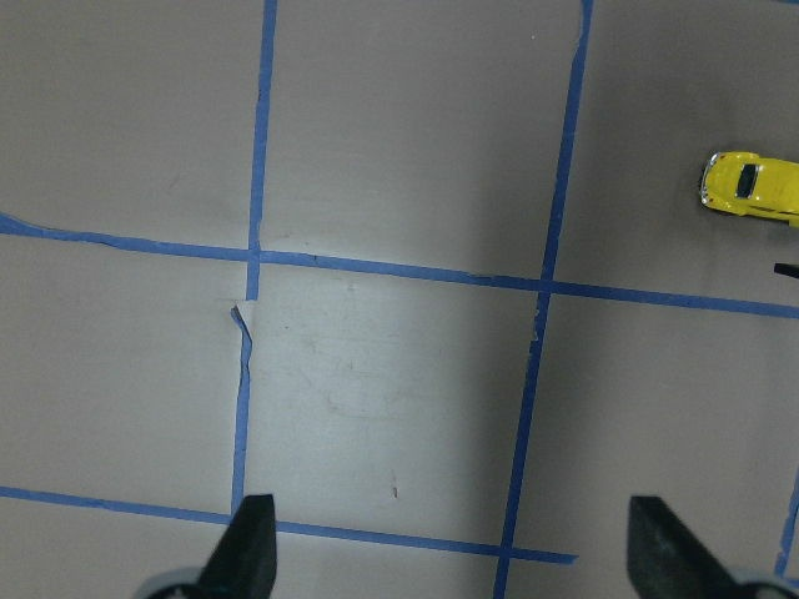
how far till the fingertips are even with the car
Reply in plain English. 28.4 centimeters from the fingertips.
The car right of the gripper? yep
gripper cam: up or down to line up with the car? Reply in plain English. Shift up.
